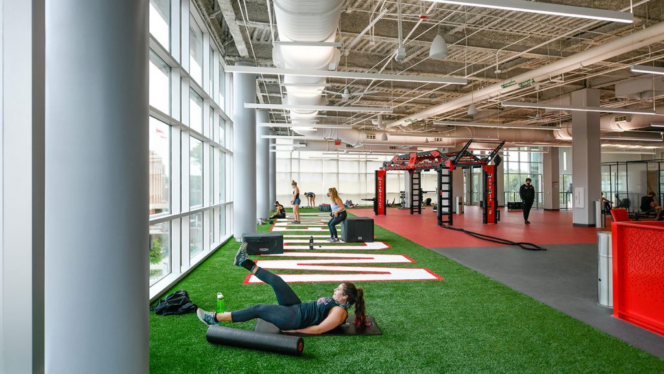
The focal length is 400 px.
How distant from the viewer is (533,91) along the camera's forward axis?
46.2 feet

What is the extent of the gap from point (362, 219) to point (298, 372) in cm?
779

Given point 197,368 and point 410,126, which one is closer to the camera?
point 197,368

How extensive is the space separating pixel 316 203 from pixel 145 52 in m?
28.0

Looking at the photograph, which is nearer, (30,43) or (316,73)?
(30,43)

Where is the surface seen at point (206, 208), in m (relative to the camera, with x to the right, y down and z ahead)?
(-2.69, 0.45, 8.62)

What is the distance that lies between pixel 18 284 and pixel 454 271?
6.22 m

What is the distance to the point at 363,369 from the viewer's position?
330 centimetres

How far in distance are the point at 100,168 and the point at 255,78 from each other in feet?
32.0

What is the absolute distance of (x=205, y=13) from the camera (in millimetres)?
8430

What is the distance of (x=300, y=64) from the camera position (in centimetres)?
722

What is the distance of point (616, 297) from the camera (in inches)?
183

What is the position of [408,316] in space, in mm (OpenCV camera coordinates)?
(888, 1495, 4637)

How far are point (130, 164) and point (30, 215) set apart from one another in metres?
0.87

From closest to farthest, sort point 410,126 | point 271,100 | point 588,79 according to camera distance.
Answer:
point 588,79, point 271,100, point 410,126

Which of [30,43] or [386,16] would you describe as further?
[386,16]

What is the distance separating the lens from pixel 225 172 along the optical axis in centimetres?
1255

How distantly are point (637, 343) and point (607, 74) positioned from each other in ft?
41.7

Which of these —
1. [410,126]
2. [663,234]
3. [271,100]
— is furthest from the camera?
[410,126]

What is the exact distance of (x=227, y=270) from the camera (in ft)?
23.8

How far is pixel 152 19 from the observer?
5777 millimetres

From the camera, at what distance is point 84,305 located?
2.34 meters

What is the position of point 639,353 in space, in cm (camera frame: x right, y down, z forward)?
(277, 150, 361)
